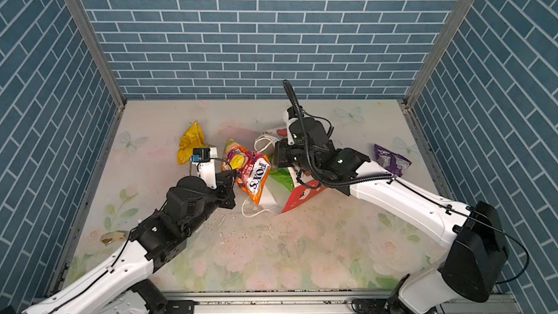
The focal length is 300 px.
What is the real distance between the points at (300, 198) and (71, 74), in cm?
80.6
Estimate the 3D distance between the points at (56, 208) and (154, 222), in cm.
48.0
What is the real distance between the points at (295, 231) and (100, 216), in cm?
59.6
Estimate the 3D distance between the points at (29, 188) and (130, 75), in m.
0.562
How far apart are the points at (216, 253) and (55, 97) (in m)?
0.643
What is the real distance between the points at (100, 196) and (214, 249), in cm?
41.7
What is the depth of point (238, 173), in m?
0.764
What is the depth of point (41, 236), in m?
0.808
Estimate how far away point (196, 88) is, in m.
1.268
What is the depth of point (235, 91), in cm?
126.1
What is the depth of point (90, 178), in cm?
107.4
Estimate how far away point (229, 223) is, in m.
0.919
